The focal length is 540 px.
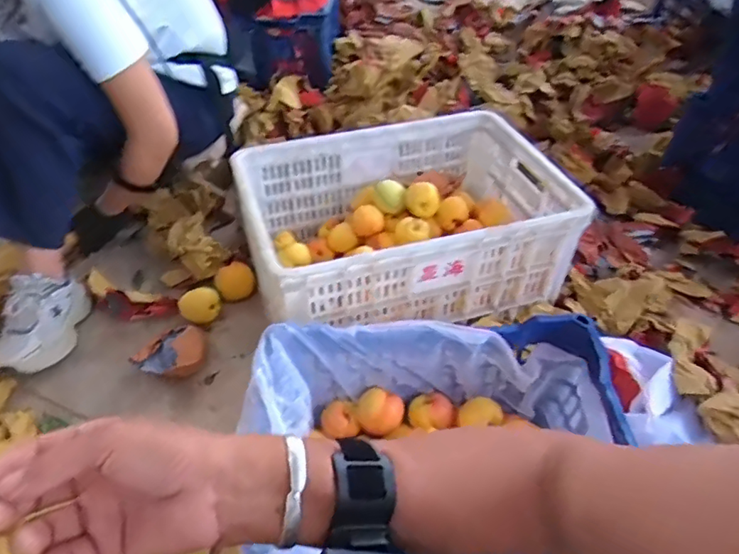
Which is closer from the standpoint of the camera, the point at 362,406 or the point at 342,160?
the point at 362,406

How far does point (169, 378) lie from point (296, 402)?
347 mm

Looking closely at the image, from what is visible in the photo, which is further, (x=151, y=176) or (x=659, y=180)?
(x=659, y=180)

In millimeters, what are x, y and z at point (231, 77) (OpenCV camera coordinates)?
(-282, -409, 1103)

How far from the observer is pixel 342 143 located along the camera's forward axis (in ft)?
3.314

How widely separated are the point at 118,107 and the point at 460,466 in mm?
860

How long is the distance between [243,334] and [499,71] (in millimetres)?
1159

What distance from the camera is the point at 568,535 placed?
0.316 meters

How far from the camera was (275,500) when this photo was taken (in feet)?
0.979

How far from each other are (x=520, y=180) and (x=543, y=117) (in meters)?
0.491

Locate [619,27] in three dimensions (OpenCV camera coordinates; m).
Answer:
(0.857, -0.855, 1.848)

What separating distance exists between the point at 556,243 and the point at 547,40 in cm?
120.7

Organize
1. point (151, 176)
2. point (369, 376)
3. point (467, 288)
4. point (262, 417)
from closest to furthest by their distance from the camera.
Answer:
1. point (262, 417)
2. point (369, 376)
3. point (467, 288)
4. point (151, 176)

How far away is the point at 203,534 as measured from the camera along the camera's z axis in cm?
28.3

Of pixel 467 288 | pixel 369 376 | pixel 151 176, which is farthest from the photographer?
pixel 151 176

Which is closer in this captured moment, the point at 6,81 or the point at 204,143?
the point at 6,81

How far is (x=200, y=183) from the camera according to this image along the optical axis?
1263 millimetres

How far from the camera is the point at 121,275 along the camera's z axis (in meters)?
1.130

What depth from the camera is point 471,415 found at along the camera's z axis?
0.758 meters

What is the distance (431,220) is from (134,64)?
1.902 feet

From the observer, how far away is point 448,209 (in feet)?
3.301

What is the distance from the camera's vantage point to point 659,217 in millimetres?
1181

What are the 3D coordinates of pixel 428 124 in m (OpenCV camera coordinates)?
(0.114, -0.296, 1.049)
